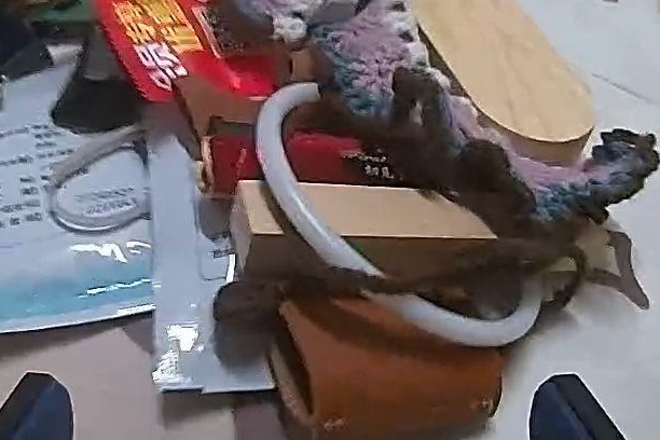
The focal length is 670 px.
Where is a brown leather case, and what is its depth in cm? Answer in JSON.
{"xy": [355, 374], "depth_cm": 12.3}
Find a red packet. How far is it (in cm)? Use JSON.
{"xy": [157, 24], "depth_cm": 18.9}
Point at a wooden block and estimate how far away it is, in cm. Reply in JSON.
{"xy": [481, 33], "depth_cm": 20.0}
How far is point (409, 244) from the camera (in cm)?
13.4
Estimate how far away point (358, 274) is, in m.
0.13
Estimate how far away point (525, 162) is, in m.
0.15
